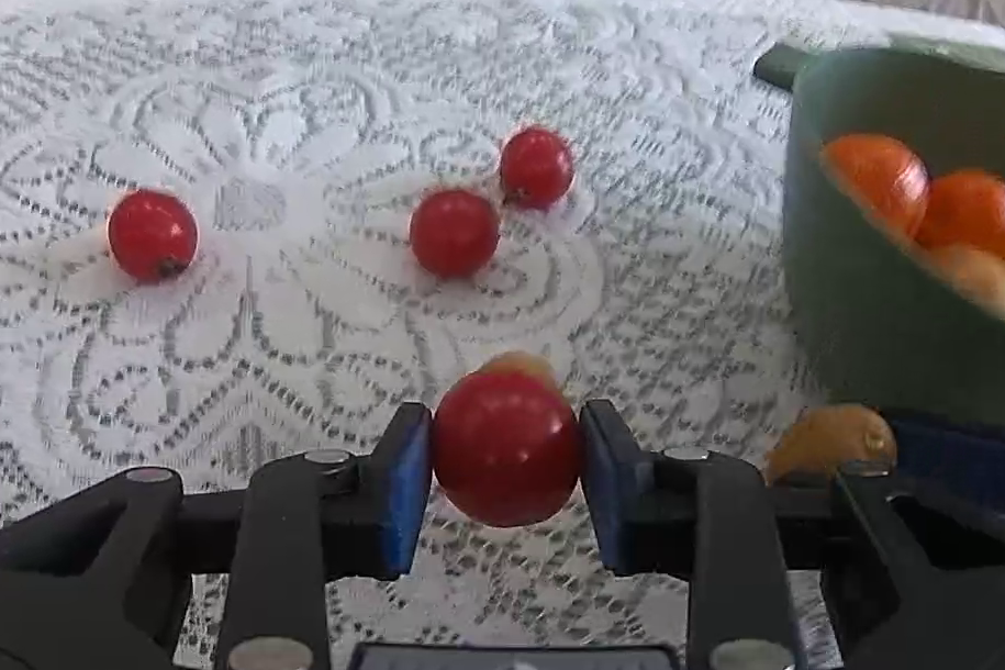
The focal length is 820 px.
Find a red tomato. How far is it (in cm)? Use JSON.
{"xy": [506, 446], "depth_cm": 13.8}
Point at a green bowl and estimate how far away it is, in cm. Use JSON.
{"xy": [891, 337], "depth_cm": 19.9}
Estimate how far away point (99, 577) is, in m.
0.069
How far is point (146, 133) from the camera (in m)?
0.321
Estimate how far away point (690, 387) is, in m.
0.252
